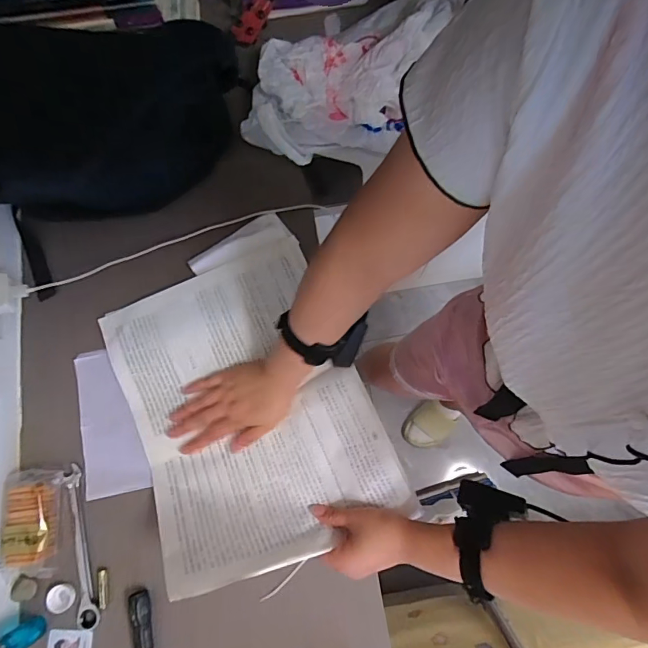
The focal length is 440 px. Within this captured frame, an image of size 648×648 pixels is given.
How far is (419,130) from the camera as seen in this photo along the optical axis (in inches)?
10.87

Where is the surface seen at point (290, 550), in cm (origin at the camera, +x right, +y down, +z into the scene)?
(-3.8, 25.7, 49.6)

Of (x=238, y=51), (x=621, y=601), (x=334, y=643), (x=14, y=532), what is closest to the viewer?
(x=621, y=601)

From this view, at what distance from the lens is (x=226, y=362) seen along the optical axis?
24.17 inches

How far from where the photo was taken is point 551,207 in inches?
9.03

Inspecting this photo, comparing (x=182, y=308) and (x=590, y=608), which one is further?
(x=182, y=308)

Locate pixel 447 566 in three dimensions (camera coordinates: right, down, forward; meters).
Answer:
(0.124, 0.242, 0.436)

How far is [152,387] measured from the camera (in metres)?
0.60

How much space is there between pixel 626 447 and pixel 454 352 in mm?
430

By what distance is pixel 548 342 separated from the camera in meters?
0.29

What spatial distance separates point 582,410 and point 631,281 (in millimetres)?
106

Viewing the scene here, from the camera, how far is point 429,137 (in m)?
0.27

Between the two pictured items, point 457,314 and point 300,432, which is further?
point 457,314

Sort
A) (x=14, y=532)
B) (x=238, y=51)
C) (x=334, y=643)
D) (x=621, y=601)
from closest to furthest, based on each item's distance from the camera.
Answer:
(x=621, y=601) → (x=14, y=532) → (x=334, y=643) → (x=238, y=51)

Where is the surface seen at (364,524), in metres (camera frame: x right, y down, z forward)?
(0.046, 0.227, 0.493)

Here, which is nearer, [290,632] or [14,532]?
[14,532]

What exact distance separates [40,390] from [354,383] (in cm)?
45.9

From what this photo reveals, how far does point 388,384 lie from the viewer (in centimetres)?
90.8

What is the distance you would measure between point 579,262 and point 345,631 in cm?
63.1

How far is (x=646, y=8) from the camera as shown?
165mm

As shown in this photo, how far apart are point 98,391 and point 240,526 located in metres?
0.27

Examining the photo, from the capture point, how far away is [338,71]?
27.35 inches

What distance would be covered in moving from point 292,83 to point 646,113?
1.943 feet
